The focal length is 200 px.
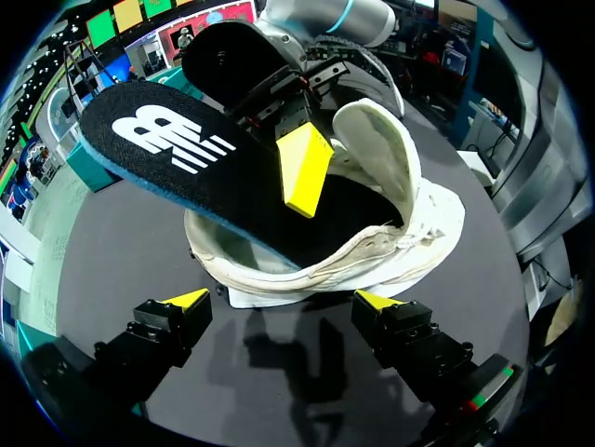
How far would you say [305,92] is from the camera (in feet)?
0.356

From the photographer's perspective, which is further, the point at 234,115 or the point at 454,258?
the point at 454,258

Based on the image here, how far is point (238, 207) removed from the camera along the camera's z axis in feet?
0.248

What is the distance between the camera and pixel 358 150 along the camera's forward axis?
120 mm

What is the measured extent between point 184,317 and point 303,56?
0.261 meters

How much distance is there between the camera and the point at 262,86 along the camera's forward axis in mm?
118

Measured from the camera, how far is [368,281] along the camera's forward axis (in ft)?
0.460

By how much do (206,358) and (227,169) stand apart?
19.4cm

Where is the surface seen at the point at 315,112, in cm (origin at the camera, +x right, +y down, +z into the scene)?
(1.5, -6.6, 10.4)

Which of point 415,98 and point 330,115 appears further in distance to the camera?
point 415,98

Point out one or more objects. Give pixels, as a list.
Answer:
- insole (187, 178)

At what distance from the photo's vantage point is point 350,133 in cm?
11.1

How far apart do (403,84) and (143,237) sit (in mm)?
2972

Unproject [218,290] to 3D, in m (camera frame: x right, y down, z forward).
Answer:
(-0.078, 0.073, 0.195)

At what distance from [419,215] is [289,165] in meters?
0.094

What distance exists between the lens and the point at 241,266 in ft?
0.401

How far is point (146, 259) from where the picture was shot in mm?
222
